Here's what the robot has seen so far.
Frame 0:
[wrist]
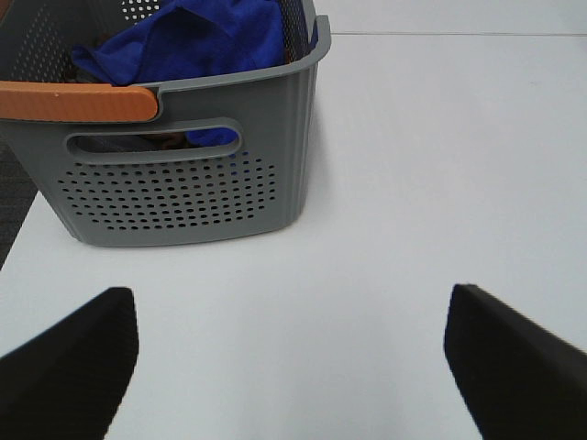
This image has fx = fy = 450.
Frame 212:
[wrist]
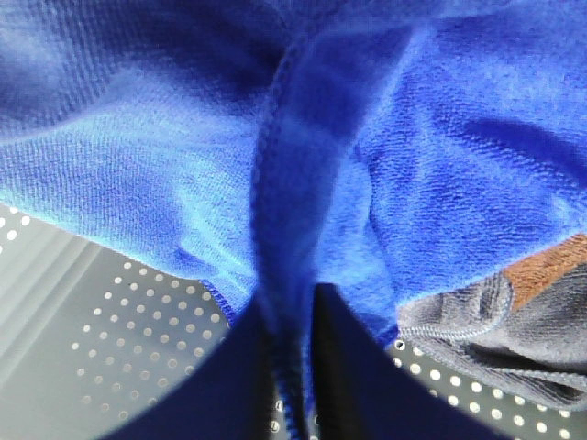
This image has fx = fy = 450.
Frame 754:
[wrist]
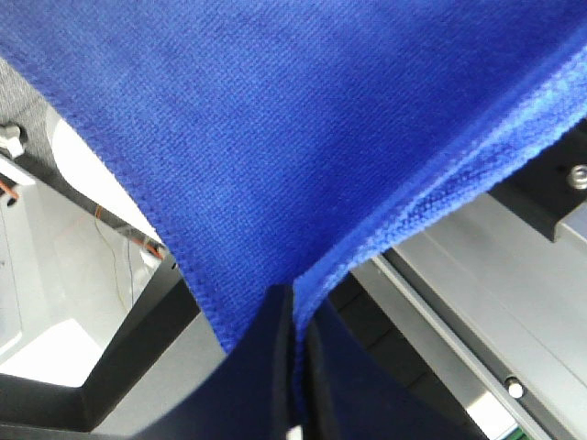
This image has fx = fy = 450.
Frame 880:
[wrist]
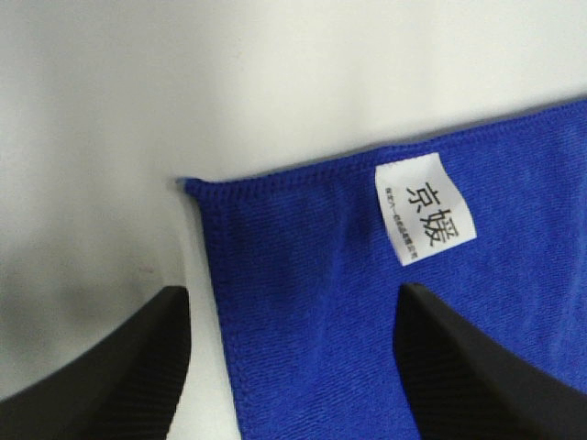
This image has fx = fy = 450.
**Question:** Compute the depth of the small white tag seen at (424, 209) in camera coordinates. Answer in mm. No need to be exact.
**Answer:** About 144 mm from the camera.

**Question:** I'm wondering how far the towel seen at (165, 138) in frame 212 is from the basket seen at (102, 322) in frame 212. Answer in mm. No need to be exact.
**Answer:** roughly 158 mm

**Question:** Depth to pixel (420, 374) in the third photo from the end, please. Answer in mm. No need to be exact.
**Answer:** About 76 mm from the camera.

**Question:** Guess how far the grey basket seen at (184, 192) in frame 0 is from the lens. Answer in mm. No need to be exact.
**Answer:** Roughly 364 mm from the viewpoint.

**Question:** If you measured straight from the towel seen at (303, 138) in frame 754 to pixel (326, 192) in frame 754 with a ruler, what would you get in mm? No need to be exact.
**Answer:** 19 mm

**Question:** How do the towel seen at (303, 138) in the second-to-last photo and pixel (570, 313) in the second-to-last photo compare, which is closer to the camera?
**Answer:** The towel seen at (303, 138) in the second-to-last photo is the nearer one.

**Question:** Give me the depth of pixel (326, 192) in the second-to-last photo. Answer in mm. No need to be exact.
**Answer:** It's 136 mm away.

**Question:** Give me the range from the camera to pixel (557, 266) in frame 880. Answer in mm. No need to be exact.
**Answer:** It's roughly 185 mm from the lens.

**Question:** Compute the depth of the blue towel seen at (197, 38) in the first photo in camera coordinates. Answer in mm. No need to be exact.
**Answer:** The blue towel seen at (197, 38) in the first photo sits about 464 mm away.

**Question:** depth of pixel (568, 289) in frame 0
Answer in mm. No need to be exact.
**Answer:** Depth: 404 mm.

